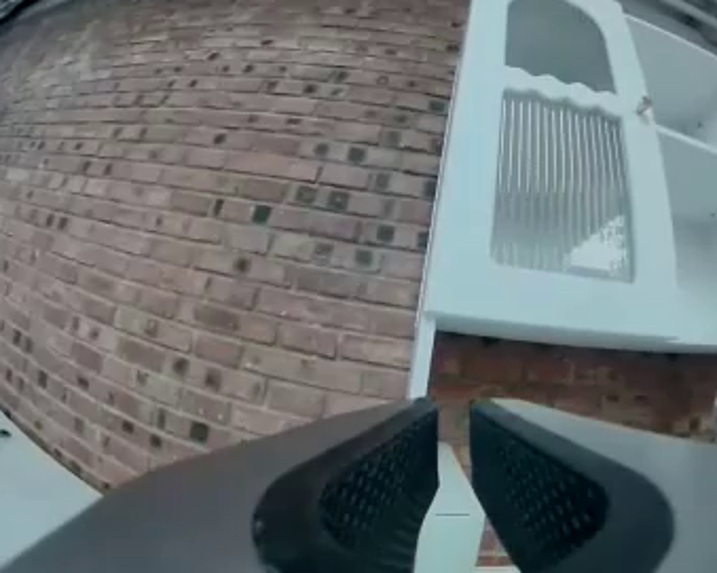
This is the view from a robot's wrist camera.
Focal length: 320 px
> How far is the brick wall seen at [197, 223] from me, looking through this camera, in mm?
777 mm
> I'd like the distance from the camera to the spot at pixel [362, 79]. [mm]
790 mm
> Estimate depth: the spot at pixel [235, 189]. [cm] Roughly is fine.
78 cm
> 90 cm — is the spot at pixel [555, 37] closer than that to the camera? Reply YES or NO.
YES
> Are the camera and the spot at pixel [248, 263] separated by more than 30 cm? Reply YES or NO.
YES
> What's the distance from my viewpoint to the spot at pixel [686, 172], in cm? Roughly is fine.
37 cm
